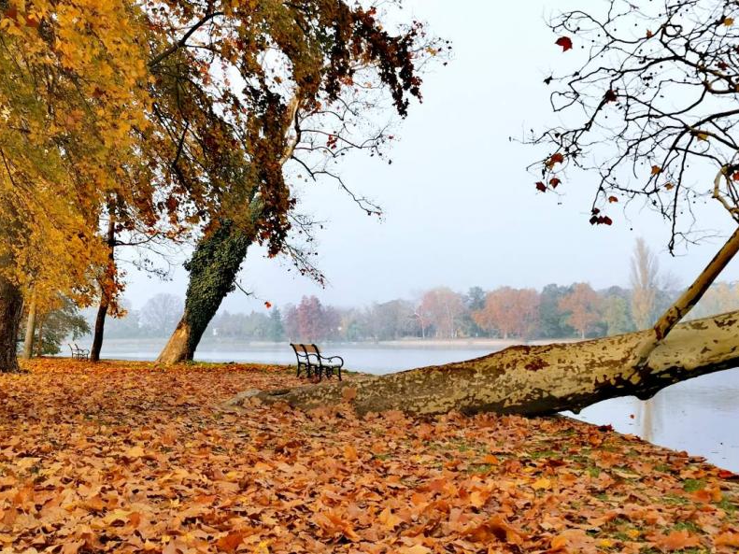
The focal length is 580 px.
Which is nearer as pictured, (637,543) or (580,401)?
(637,543)

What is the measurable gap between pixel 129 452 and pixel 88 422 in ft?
6.50

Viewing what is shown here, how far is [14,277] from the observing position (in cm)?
1239

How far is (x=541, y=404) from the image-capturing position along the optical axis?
7.76m

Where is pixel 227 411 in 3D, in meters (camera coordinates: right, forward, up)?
(-1.96, 7.98, -1.86)

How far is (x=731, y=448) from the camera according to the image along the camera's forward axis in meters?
11.4

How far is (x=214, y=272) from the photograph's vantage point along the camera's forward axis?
18.4 meters

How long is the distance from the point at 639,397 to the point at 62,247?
29.6 ft

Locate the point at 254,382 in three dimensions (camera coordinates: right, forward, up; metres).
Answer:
(-2.58, 12.99, -2.37)

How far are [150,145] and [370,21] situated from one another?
4.59m

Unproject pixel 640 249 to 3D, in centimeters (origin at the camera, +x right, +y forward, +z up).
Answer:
(1716, 3658, 171)

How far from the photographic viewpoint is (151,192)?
11354 millimetres

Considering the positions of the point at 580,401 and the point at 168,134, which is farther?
the point at 168,134

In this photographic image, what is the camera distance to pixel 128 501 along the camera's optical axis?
3.96 metres

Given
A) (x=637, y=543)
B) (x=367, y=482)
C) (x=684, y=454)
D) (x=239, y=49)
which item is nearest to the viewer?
(x=637, y=543)

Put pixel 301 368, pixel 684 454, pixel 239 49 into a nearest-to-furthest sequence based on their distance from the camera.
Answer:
pixel 684 454
pixel 239 49
pixel 301 368

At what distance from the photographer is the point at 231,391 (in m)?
10.7

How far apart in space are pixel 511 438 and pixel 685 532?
3.04 meters

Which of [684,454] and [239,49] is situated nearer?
[684,454]

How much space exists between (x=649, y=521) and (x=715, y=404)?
16.3 metres

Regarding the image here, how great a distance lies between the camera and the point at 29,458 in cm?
515

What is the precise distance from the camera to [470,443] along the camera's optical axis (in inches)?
258

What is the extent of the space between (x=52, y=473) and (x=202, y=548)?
2.17 metres
